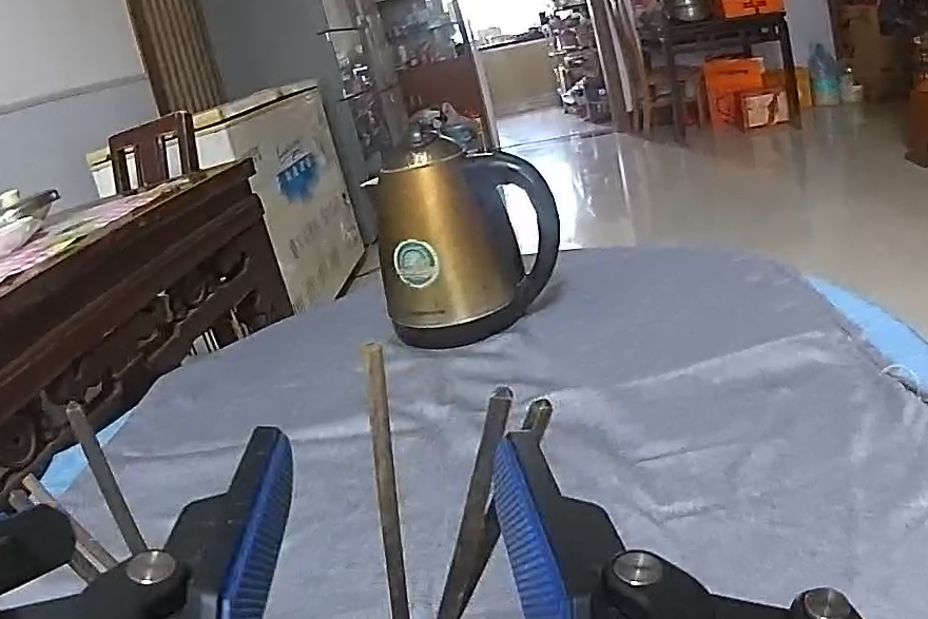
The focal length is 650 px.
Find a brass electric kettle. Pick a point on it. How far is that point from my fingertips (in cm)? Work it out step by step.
Where the fingertips would meet: at (391, 453), depth ≈ 12.9 cm
Brass electric kettle: at (460, 258), depth ≈ 66.9 cm
Forward = object depth − fingertip depth = 66.9 − 12.9 = 54.0 cm
Right of the fingertips ≈ 7.6 cm
Down from the fingertips ≈ -5.3 cm
Total distance = √(forward² + right² + down²) = √(54.0² + 7.6² + (-5.3)²) = 54.8 cm
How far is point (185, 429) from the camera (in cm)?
65.7
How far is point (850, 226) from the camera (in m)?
2.017
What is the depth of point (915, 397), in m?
0.367
